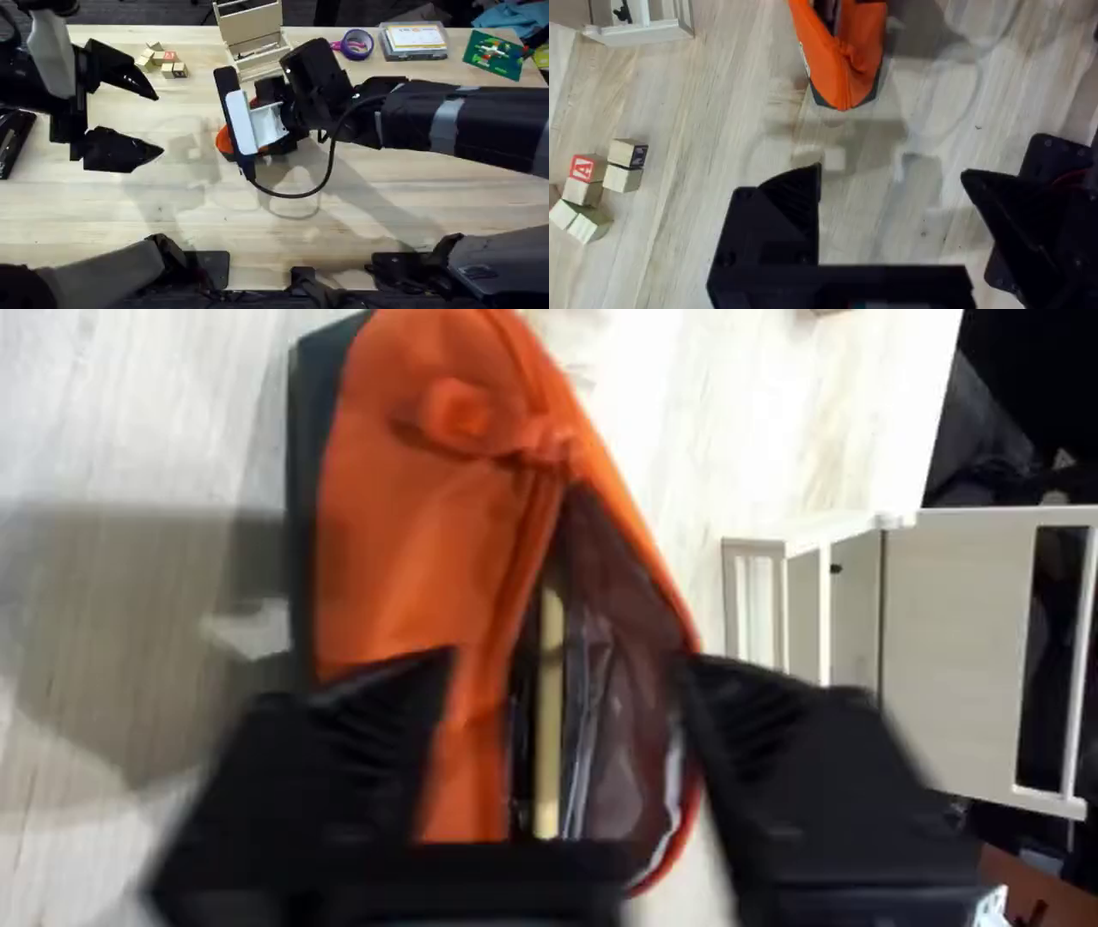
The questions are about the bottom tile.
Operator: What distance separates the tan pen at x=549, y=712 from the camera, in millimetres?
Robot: Approx. 249 millimetres.
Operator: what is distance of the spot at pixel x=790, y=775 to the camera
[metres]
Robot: Approx. 0.125 metres.
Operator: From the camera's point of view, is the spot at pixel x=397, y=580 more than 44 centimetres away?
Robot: Nope.
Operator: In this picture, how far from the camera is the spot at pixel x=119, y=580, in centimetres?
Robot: Approx. 19.2 centimetres.
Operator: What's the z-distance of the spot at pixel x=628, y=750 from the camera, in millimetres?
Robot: Approx. 233 millimetres.
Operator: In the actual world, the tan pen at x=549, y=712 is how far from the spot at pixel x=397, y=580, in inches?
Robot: Approx. 3.5 inches.
